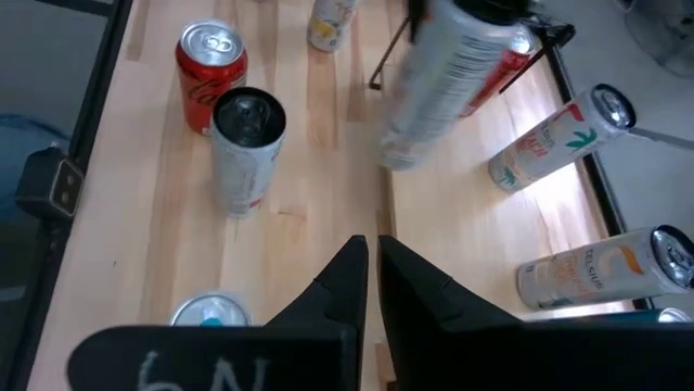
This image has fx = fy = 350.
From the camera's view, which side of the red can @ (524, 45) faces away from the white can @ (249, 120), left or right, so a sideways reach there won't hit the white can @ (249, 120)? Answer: right
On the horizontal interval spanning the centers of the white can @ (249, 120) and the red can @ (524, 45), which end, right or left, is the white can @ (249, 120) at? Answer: left
